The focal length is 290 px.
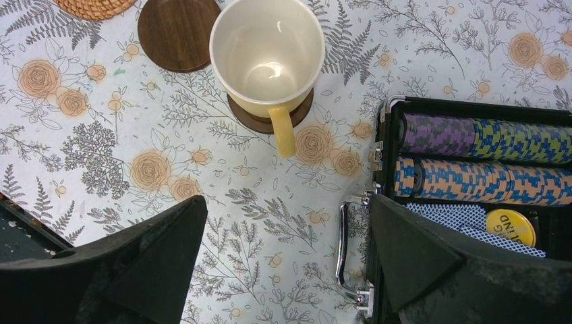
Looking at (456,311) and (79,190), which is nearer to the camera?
(456,311)

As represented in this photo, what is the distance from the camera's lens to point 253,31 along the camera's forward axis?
0.236 meters

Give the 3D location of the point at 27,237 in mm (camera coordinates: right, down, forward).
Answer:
(-266, 74, 294)

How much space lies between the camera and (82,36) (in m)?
0.301

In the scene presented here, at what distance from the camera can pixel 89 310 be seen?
0.210 ft

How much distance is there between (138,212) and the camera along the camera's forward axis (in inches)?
11.86

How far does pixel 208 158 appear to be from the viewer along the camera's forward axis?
0.306 meters

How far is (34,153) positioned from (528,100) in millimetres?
536

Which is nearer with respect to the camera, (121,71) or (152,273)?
(152,273)

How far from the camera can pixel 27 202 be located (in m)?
0.295

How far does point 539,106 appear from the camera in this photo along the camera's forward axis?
12.85 inches

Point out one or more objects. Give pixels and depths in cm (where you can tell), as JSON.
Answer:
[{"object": "dark coaster", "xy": [303, 111]}, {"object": "yellow cup", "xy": [266, 57], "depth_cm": 29.2}]

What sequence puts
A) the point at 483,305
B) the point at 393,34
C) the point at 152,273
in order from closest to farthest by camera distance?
1. the point at 483,305
2. the point at 152,273
3. the point at 393,34

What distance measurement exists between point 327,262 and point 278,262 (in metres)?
0.052

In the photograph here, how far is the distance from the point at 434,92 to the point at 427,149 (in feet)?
0.272

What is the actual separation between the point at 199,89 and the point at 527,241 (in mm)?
374

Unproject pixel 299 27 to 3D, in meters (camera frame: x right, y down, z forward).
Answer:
(0.008, -0.106, 0.222)

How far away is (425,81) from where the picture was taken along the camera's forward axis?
0.320m
